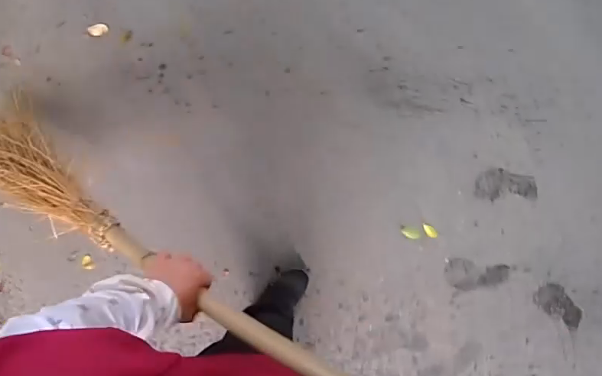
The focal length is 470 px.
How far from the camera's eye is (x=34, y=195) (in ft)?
3.199

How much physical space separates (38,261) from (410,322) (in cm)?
117.4

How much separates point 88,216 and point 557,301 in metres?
1.358

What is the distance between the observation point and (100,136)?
4.401ft

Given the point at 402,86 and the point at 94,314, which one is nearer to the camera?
the point at 94,314

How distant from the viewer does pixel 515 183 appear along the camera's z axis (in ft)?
4.472

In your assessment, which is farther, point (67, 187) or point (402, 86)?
point (402, 86)

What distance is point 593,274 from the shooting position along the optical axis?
133.9 centimetres

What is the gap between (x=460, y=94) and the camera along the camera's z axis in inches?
54.23

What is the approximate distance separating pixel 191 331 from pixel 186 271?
0.835m

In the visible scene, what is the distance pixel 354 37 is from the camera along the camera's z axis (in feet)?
4.535

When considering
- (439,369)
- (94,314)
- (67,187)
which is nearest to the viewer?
(94,314)

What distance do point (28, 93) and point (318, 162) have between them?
973 mm

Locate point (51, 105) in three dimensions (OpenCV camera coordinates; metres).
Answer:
(-0.792, -0.267, 1.339)

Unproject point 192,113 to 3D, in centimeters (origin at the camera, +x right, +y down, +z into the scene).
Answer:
(-32.2, -22.4, 136.8)

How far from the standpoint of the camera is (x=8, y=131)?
112.9 centimetres

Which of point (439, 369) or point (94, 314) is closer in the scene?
point (94, 314)

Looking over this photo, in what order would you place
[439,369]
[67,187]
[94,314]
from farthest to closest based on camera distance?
[439,369], [67,187], [94,314]

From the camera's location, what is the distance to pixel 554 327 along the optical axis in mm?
1309

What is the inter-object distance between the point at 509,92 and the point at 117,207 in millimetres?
1265

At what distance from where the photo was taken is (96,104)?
1.358 metres

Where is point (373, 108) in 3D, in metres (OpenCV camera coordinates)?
(0.216, -0.237, 1.376)

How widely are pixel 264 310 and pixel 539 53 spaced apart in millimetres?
1180
